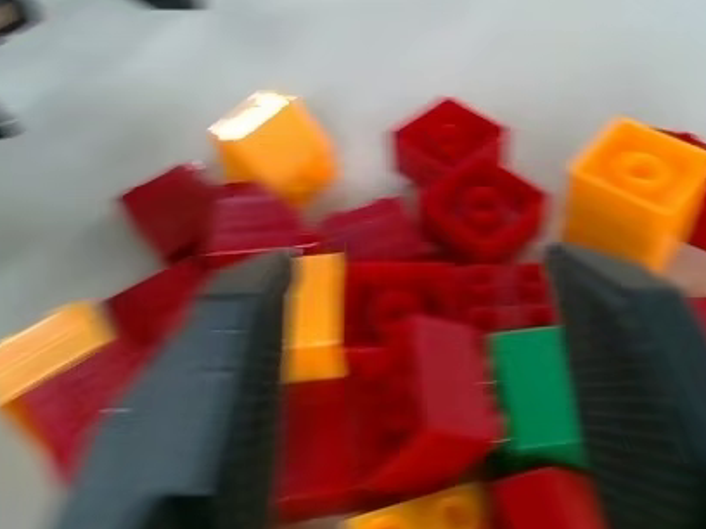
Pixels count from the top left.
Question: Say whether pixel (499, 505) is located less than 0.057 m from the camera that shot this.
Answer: no

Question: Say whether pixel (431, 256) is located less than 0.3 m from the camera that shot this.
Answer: yes

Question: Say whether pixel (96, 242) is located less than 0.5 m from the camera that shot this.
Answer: yes

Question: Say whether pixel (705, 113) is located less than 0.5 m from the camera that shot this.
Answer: yes

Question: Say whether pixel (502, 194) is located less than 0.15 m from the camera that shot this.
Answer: no

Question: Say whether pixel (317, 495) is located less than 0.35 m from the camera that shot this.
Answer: yes

